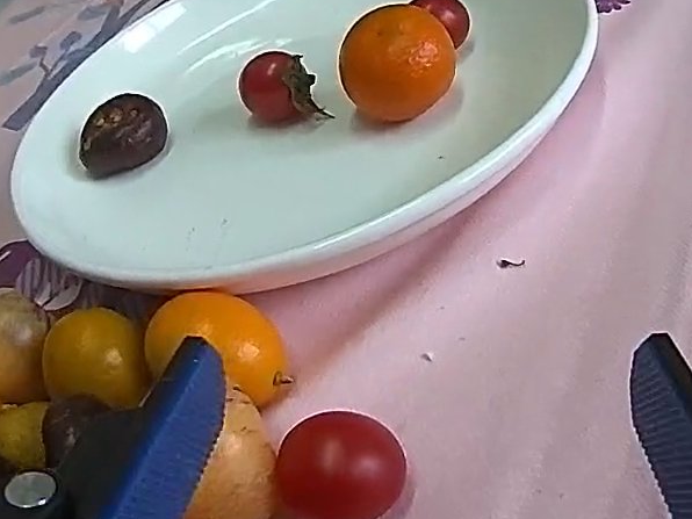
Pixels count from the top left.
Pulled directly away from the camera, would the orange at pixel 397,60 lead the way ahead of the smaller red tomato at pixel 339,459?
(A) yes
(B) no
(A) yes
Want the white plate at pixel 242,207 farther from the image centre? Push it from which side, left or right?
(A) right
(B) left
(A) right
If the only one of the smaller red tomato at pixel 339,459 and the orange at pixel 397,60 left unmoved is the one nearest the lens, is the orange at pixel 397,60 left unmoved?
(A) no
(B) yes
(A) no
